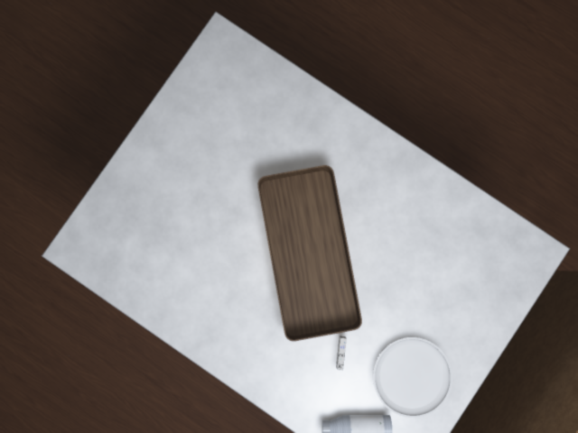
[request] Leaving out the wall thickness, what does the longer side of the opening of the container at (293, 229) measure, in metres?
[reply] 0.302 m
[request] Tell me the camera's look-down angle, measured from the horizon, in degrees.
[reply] 86°
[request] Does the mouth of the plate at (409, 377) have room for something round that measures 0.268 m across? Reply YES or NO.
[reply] NO
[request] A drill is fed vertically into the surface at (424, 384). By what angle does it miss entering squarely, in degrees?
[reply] 0°
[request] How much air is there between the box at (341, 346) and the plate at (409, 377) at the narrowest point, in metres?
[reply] 0.058 m
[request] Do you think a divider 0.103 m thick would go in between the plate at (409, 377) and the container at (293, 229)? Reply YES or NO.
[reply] NO
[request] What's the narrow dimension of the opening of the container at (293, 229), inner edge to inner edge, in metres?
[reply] 0.138 m
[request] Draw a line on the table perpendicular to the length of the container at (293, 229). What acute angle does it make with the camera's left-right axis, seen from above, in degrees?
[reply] 12°
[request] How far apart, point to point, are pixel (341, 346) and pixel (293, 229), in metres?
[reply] 0.238 m
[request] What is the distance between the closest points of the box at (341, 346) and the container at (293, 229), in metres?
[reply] 0.013 m
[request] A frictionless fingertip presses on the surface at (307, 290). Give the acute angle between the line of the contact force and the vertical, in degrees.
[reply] 0°
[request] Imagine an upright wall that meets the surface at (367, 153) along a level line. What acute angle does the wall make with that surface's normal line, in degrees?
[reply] 0°
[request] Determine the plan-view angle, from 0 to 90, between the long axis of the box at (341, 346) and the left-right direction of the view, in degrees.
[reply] 84°
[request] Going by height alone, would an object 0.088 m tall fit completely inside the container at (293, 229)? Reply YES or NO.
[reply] NO
